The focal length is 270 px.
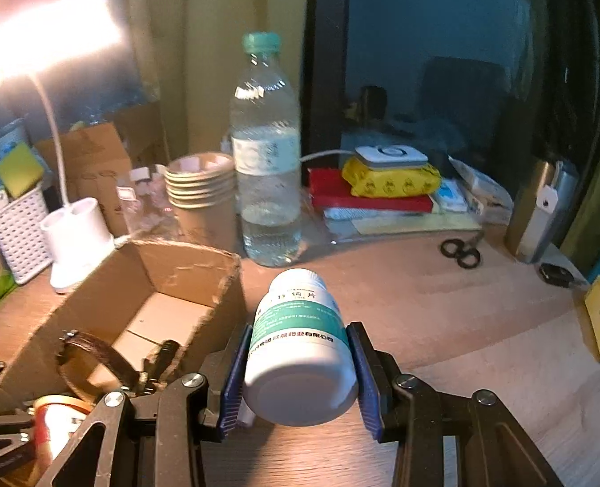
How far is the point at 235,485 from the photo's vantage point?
0.391ft

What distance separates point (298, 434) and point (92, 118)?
476 millimetres

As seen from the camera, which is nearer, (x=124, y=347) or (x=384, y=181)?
(x=124, y=347)

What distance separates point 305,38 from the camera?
0.393 meters

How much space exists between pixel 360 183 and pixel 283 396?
1.011 ft

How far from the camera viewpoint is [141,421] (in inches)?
2.26

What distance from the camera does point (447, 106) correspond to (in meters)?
0.516

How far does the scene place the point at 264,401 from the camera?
0.082 m

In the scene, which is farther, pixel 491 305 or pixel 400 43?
pixel 400 43

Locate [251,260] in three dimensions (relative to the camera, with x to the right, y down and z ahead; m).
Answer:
(-0.056, 0.019, 0.308)

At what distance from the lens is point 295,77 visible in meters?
0.346

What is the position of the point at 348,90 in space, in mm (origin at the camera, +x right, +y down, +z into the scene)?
(92, -290, 457)

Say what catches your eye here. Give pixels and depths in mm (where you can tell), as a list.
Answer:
- cardboard box (209, 317): 156 mm
- water bottle (267, 175)
- white pill bottle (298, 349): 82 mm
- steel flask (543, 211)

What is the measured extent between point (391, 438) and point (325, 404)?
0.029m

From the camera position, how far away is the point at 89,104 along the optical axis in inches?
11.58

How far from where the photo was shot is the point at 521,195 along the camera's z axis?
282 millimetres

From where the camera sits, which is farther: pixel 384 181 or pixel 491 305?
pixel 384 181

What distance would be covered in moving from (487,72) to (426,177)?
1.682ft
